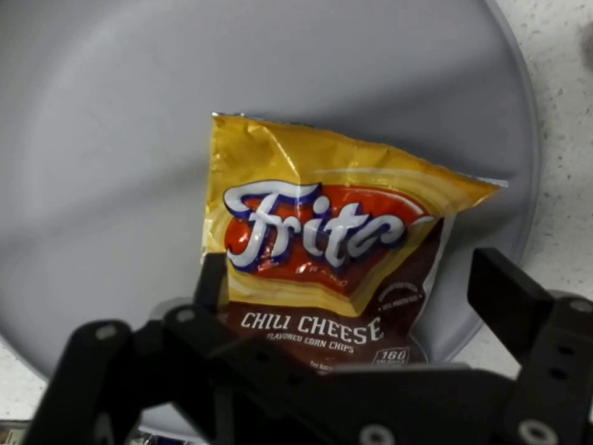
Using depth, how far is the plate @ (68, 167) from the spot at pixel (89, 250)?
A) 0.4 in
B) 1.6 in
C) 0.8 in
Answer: B)
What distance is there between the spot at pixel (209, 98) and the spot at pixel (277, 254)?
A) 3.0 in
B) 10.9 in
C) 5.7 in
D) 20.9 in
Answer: A)
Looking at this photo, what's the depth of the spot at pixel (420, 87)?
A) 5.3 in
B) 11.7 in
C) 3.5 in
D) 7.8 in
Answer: D)
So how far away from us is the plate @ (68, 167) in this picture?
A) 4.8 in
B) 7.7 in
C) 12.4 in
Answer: B)
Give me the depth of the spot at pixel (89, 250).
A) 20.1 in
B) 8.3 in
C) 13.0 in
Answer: B)
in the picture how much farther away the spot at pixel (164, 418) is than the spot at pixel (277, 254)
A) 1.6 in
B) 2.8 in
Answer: A)
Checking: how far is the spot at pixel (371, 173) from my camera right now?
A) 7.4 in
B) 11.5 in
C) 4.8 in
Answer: A)
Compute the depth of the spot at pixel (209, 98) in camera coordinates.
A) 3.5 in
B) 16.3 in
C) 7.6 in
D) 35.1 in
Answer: C)
